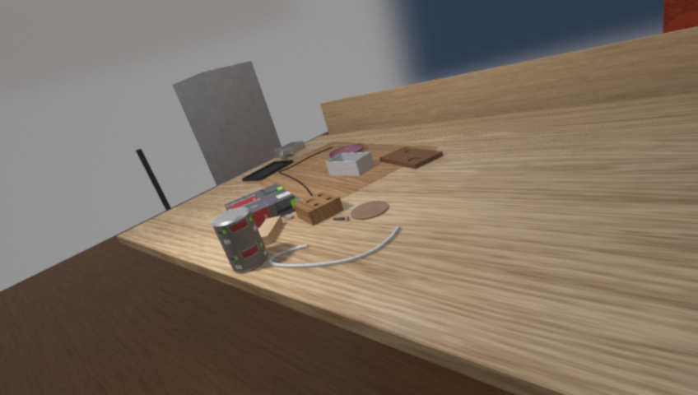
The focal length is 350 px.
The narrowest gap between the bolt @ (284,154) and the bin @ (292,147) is 1.6 centimeters.
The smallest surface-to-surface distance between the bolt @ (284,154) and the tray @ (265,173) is 3.3 centimeters.
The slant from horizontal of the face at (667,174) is 0 deg.
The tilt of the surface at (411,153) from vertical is 90 deg.
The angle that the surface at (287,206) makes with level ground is 90 deg.
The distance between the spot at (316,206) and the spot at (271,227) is 11.3 centimeters.
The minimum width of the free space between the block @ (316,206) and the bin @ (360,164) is 17.5 centimeters.
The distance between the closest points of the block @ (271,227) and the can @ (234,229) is 2.7 centimeters.
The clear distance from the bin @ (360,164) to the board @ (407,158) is 3.3 centimeters.
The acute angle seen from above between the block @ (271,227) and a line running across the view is 83 deg.
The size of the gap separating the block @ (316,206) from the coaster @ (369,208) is 2.9 centimeters.
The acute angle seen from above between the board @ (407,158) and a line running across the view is 61 deg.
